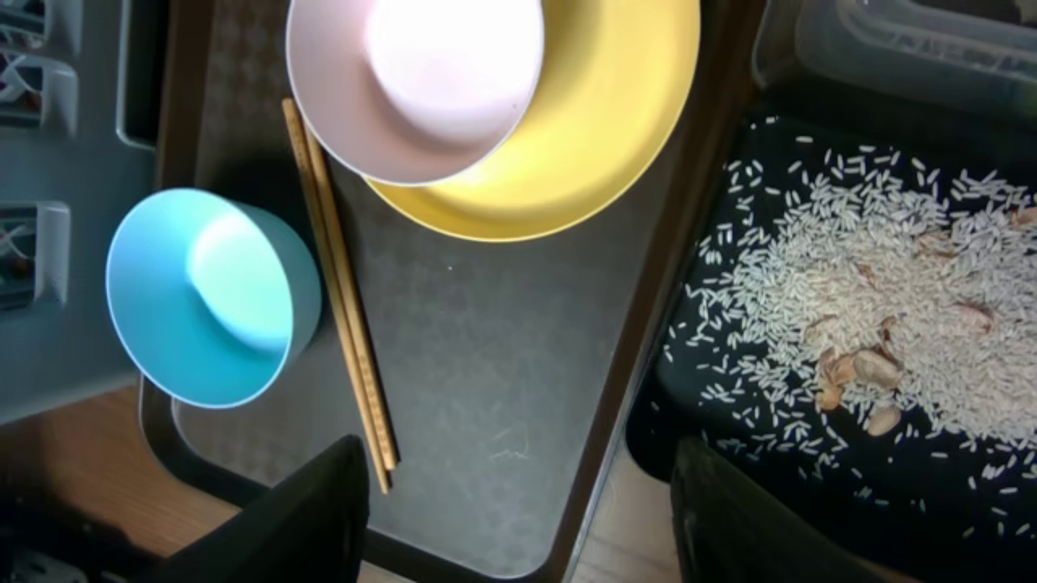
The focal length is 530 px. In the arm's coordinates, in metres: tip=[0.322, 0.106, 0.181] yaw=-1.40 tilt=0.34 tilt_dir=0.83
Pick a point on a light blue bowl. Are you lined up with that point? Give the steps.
Light blue bowl: at (214, 282)
Where the gripper would land: (591, 300)
Error right in the picture ≈ -0.234 m
Error up in the picture ≈ 0.000 m
Picture right, in the arm's axes = (cos(yaw), sin(yaw)) = (cos(-1.40), sin(-1.40)) = (0.170, -0.985)
Picture up, in the arm's axes = (-sin(yaw), cos(yaw)) = (0.985, 0.170)
Move = error right × picture right + error up × picture up = -0.234 × (0.170, -0.985) + 0.000 × (0.985, 0.170) = (-0.040, 0.230) m
New position = tip + move = (0.322, 0.106) + (-0.040, 0.230) = (0.282, 0.336) m
Length of the move = √((-0.040)² + 0.230²) = 0.233 m
Lined up (within 0.02 m)? 0.233 ≥ 0.02, so no
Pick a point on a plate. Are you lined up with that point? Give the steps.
Plate: at (585, 144)
Where the gripper would land: (591, 300)
Error right in the picture ≈ -0.006 m
Error up in the picture ≈ 0.079 m
Picture right, in the arm's axes = (cos(yaw), sin(yaw)) = (cos(-1.40), sin(-1.40)) = (0.170, -0.985)
Picture up, in the arm's axes = (-sin(yaw), cos(yaw)) = (0.985, 0.170)
Move = error right × picture right + error up × picture up = -0.006 × (0.170, -0.985) + 0.079 × (0.985, 0.170) = (0.077, 0.019) m
New position = tip + move = (0.322, 0.106) + (0.077, 0.019) = (0.399, 0.125) m
Length of the move = √(0.077² + 0.019²) = 0.079 m
Lined up (within 0.02 m)? 0.079 ≥ 0.02, so no
